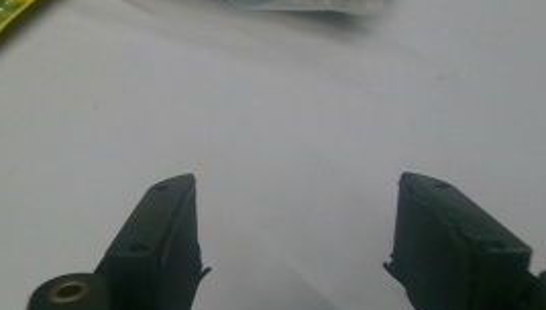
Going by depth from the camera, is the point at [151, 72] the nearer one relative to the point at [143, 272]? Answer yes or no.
no

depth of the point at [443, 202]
The camera is 0.084 meters from the point at [443, 202].

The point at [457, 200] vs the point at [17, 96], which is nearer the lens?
It's the point at [457, 200].

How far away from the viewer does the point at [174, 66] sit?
The depth is 0.200 meters.

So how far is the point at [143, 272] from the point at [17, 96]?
Approximately 0.160 meters.

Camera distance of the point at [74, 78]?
Depth: 0.197 meters.

